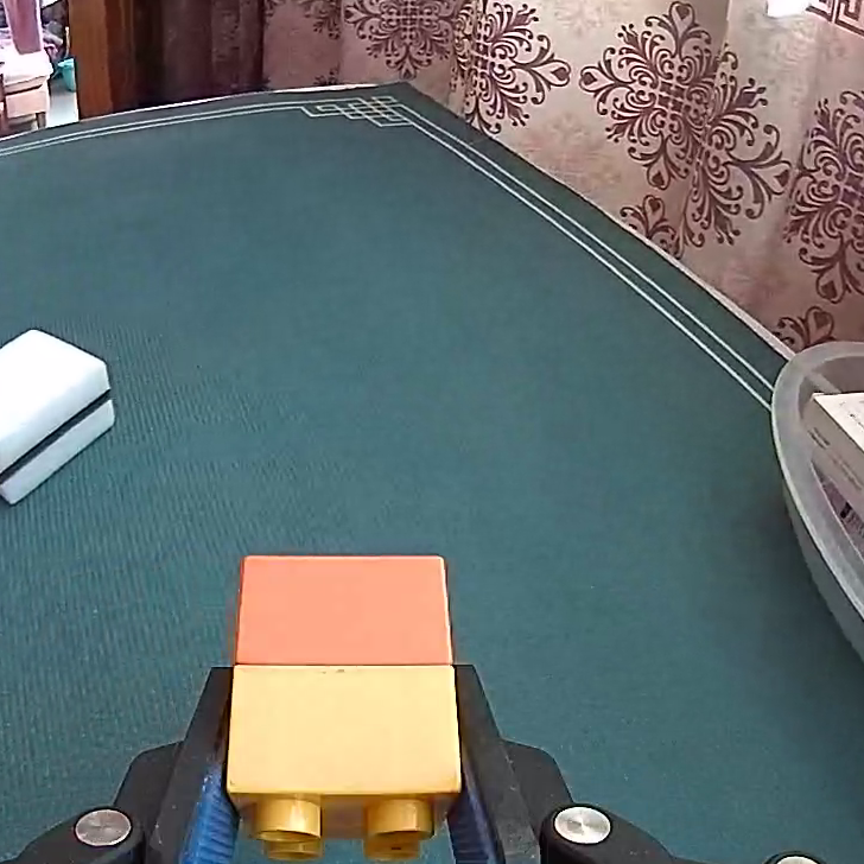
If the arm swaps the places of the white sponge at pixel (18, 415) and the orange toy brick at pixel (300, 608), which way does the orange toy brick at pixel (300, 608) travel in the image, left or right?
left

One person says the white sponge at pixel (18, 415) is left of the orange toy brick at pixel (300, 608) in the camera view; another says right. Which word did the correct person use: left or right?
left

